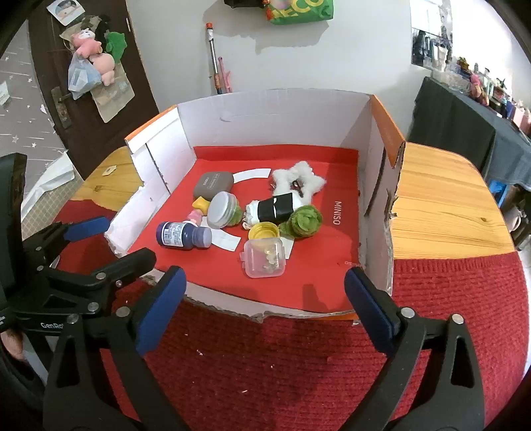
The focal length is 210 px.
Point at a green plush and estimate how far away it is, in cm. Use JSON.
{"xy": [305, 222], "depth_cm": 17.6}
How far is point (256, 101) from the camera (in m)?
0.240
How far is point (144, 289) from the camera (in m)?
0.185
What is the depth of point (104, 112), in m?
0.850
